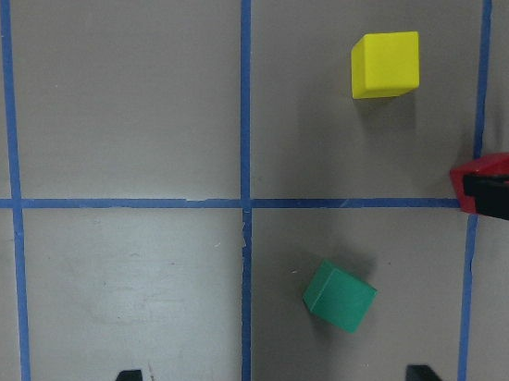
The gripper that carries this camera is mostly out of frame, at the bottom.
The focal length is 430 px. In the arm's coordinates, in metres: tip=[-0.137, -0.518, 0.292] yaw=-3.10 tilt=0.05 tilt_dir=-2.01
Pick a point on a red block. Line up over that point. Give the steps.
Red block: pixel (497, 164)
Going straight down, the gripper lands at: (245, 258)
Offset right in the picture ≈ 0.236 m
Offset up in the picture ≈ 0.090 m
Picture right, in the arm's axes = (cos(yaw), sin(yaw)) = (cos(-3.10), sin(-3.10)) = (-0.999, -0.042)
Picture up, in the arm's axes = (-sin(yaw), cos(yaw)) = (0.042, -0.999)
Move = offset right × picture right + offset up × picture up = 0.236 × (-0.999, -0.042) + 0.090 × (0.042, -0.999) = (-0.232, -0.100) m
Target = tip + move = (-0.137, -0.518) + (-0.232, -0.100) = (-0.369, -0.618) m
Length of the move = √((-0.232)² + (-0.100)²) = 0.253 m
Lined up before moving (within 0.02 m)? 0.253 ≥ 0.02, so no
